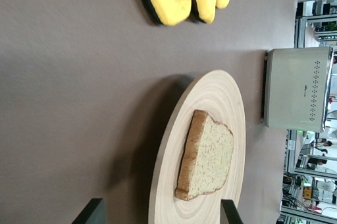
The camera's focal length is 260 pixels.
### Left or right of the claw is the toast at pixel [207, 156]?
right

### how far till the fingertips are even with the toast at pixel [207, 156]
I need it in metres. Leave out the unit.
0.188

